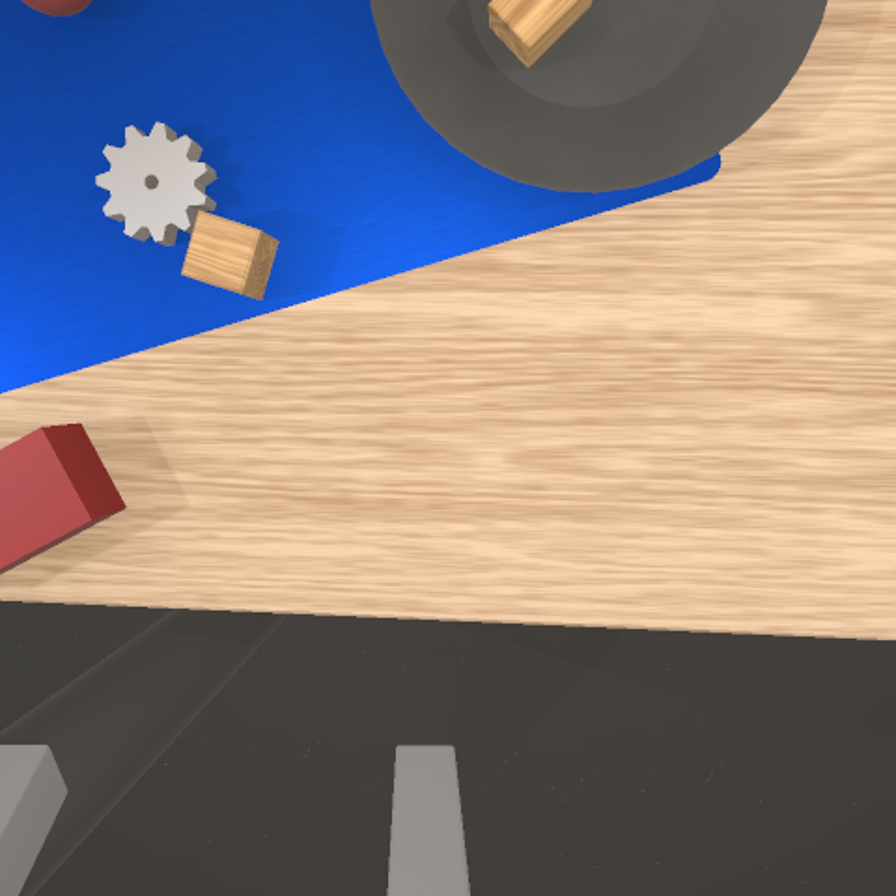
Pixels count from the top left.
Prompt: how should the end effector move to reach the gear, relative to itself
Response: 9.6 centimeters to the left, 4.1 centimeters up and 27.5 centimeters forward to get there.

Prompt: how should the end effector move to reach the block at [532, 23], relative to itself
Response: 7.4 centimeters to the right, 10.5 centimeters up and 26.4 centimeters forward to get there.

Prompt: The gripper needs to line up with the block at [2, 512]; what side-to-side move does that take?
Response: Just about 16.1 centimeters to the left.

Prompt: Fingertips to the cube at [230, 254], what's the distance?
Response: Roughly 23.8 centimeters.

